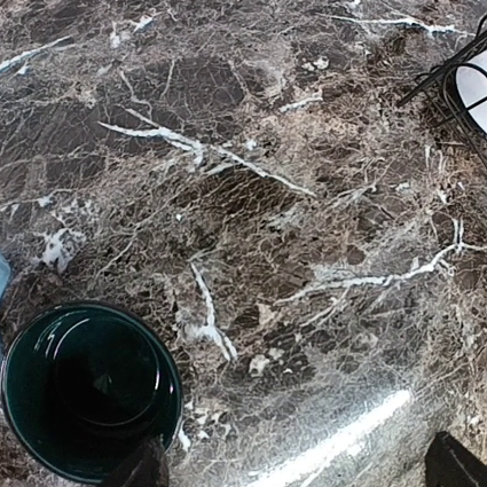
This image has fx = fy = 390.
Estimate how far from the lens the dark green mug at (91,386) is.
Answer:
0.220 m
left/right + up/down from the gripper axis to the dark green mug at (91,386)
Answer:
Left by 0.130 m, then down by 0.082 m
